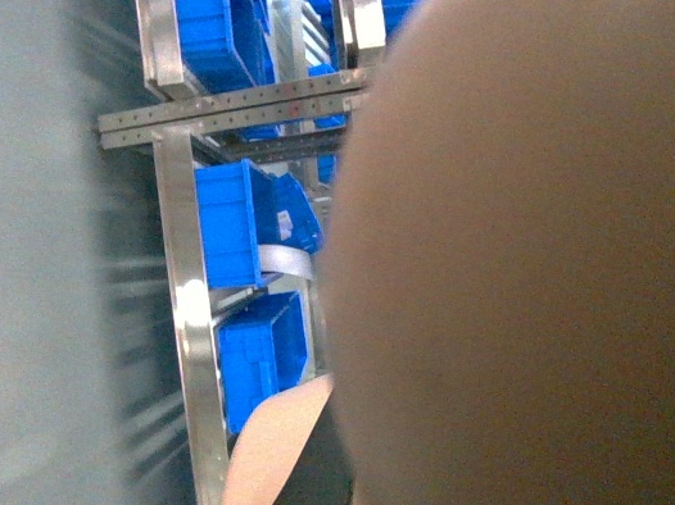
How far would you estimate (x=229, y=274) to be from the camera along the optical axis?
1405 millimetres

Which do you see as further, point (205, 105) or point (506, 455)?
point (205, 105)

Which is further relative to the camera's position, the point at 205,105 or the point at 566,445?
the point at 205,105

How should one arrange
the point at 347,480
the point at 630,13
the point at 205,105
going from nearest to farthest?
the point at 630,13, the point at 347,480, the point at 205,105

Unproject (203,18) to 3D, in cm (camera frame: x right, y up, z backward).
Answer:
(-37.1, 65.0, -143.9)

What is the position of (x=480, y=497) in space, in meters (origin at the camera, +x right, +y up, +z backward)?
(0.015, -0.026, -0.054)

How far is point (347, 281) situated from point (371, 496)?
0.092ft

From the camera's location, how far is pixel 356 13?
4.209 ft

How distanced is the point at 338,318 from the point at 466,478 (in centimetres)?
2.4

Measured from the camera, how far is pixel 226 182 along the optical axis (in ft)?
4.615

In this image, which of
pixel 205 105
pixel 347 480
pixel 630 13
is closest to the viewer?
pixel 630 13

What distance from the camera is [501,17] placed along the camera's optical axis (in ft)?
0.176

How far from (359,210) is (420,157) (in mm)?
11

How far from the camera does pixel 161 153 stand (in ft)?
4.544

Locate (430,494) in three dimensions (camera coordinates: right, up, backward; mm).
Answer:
(10, -27, -57)

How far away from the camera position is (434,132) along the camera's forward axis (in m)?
0.056

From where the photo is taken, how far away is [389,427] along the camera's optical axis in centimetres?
6.1

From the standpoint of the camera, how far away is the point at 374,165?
0.062m

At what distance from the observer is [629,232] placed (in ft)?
0.152

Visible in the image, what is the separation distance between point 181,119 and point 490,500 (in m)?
1.629

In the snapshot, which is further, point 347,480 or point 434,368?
point 347,480

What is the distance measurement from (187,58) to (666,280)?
5.185 ft

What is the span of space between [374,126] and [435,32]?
0.042 ft
